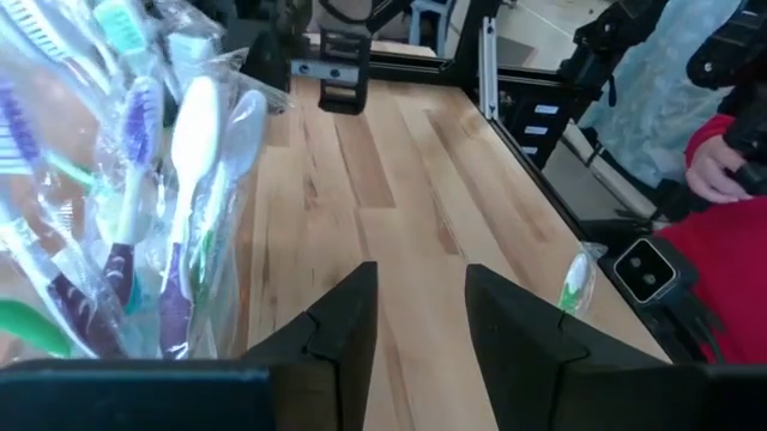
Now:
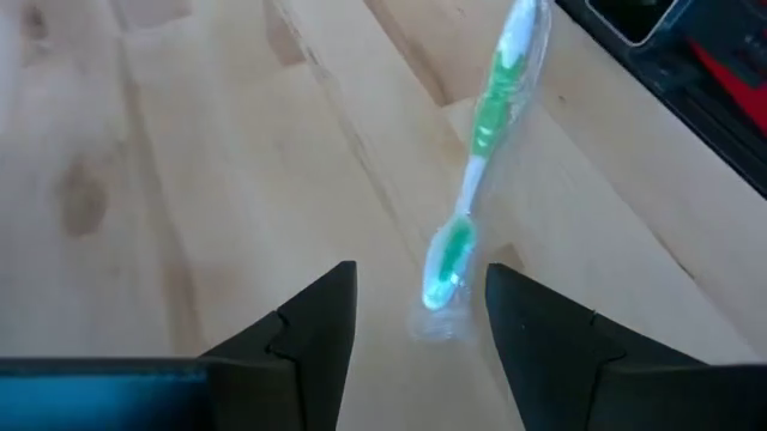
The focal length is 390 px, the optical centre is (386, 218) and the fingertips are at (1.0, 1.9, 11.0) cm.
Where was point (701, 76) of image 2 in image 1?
[675, 329]
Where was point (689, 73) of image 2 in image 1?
[668, 325]
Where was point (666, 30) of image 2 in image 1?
[657, 300]
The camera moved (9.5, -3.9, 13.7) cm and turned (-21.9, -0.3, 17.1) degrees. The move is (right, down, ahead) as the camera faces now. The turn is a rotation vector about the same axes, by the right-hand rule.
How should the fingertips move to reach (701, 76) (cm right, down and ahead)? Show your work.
Match in image 1: (675, 329)
Lens distortion: small, but the shift is too small to rely on once the turn is undone
Depth ≈ 17.3 cm
Right of the camera ≈ 14.2 cm
Down from the camera ≈ -6.5 cm
Offset = (right, down, depth) - fingertips = (14.2, -6.5, 17.3) - (1.0, 1.9, 11.0) = (13.2, -8.4, 6.3) cm
Between the fingers? no
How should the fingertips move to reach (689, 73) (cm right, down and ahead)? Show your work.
Match in image 1: (668, 325)
Lens distortion: small, but the shift is too small to rely on once the turn is undone
Depth ≈ 17.4 cm
Right of the camera ≈ 13.8 cm
Down from the camera ≈ -6.6 cm
Offset = (right, down, depth) - fingertips = (13.8, -6.6, 17.4) - (1.0, 1.9, 11.0) = (12.8, -8.5, 6.4) cm
Between the fingers? no
